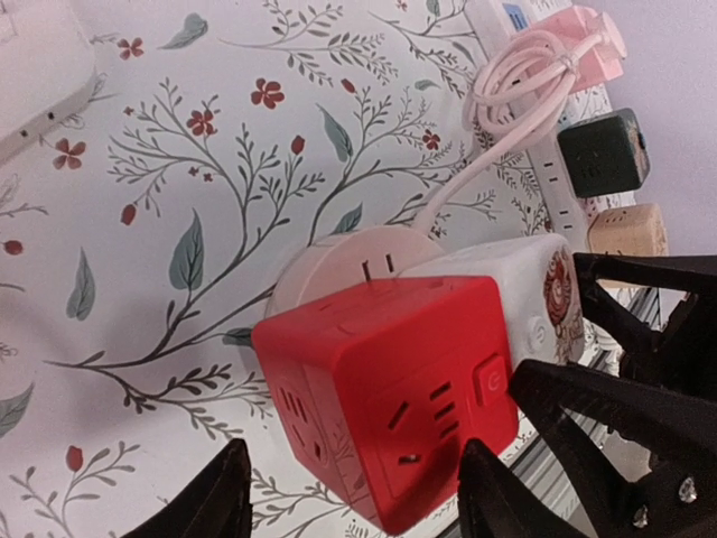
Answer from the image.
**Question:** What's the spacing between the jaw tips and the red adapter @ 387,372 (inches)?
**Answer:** 1.2 in

